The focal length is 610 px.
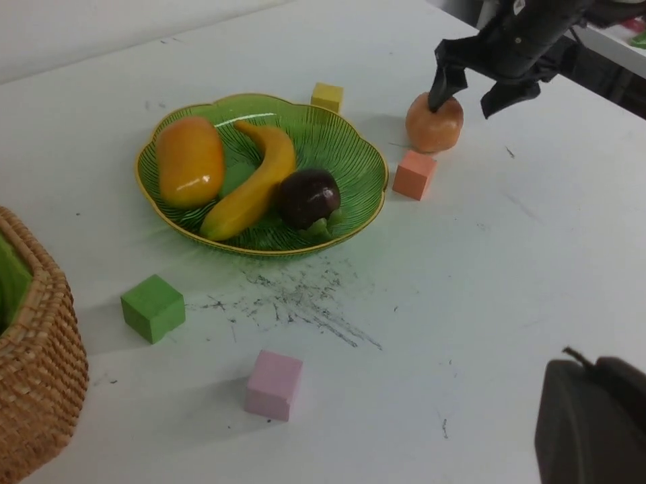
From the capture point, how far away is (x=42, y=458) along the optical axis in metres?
0.40

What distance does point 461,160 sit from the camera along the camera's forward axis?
28.11 inches

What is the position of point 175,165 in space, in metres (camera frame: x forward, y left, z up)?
(0.569, 0.136, 0.070)

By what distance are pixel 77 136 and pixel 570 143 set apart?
0.59 metres

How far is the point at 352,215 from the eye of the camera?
59.2 cm

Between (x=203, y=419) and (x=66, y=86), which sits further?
(x=66, y=86)

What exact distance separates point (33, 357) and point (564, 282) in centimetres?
46.4

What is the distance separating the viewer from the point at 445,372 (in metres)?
0.50

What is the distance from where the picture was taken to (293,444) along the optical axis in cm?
43.9

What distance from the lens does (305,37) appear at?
898mm

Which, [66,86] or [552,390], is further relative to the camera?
[66,86]

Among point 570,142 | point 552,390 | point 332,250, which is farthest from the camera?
point 570,142

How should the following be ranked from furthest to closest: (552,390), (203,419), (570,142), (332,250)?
(570,142) → (332,250) → (203,419) → (552,390)

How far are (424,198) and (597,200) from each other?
20.9 centimetres

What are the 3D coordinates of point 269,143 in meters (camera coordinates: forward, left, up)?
(0.612, 0.053, 0.099)

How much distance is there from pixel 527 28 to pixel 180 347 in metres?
0.42

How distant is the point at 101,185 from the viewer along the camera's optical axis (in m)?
0.61

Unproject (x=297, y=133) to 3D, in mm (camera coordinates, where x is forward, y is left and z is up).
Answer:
(666, 27, 119)

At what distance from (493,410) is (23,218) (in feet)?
1.45

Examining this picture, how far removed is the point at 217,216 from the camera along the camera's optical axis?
21.38 inches

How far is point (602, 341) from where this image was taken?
53.9 cm

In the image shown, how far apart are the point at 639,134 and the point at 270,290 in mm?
580

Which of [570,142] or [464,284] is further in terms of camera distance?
[570,142]
